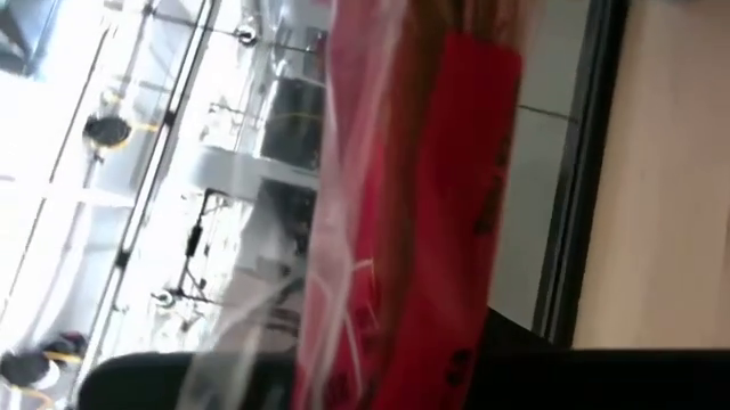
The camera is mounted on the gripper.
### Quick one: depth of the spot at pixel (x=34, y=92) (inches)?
93.8 inches.

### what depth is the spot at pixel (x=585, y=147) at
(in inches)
14.2 inches.

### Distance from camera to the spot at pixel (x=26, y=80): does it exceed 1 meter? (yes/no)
Yes.

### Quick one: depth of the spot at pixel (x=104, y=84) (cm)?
265.0 centimeters.

